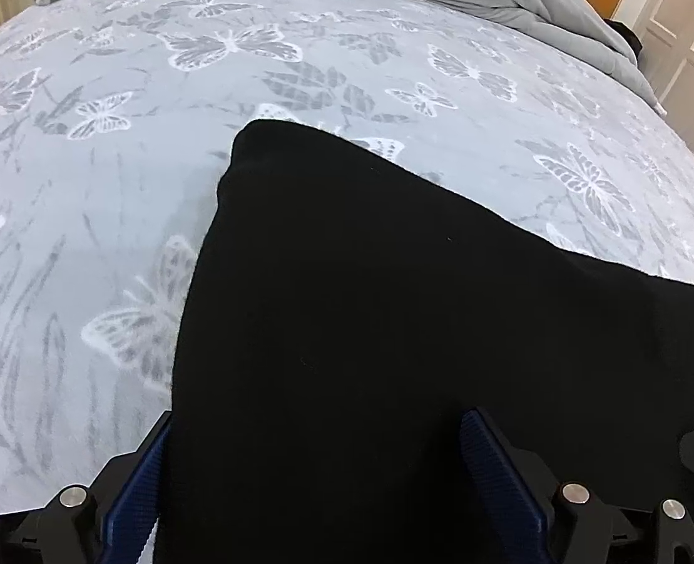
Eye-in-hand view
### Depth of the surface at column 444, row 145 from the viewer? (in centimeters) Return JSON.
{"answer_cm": 28.3}

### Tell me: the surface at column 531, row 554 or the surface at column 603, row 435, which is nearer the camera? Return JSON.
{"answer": "surface at column 531, row 554"}

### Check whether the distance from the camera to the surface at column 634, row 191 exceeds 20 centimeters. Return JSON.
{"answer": true}

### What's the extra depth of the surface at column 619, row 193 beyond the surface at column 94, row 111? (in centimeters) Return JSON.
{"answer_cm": 10.2}

